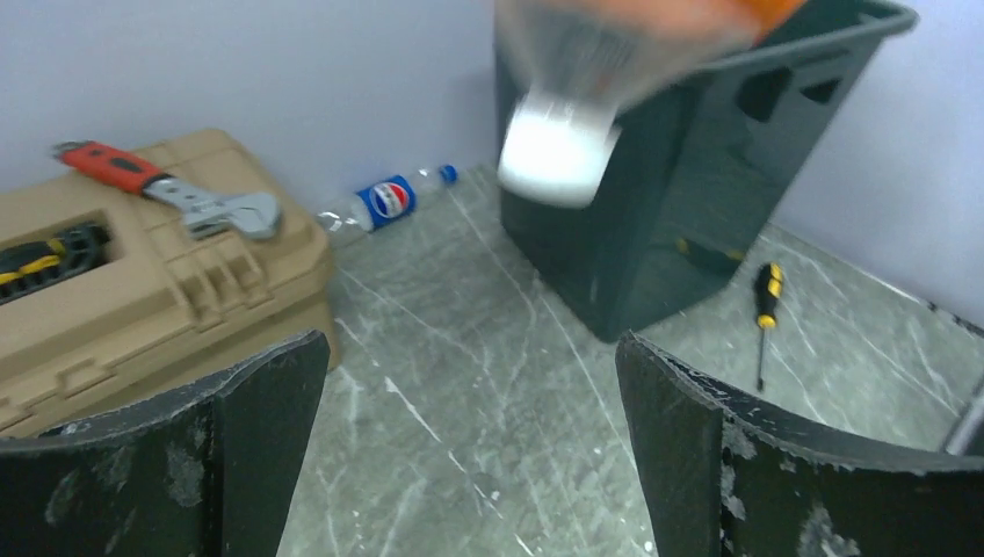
Measured against the bin near (637, 254), does the tan toolbox near (158, 318) sit left or right in the frame?
Left

Will the fingertips go beyond the bin near (637, 254) if the gripper is pushed forward 10 cm?
Nope

Would the fingertips go beyond being level with the tan toolbox near (158, 318) if the gripper moved 6 cm the way it points?
Nope

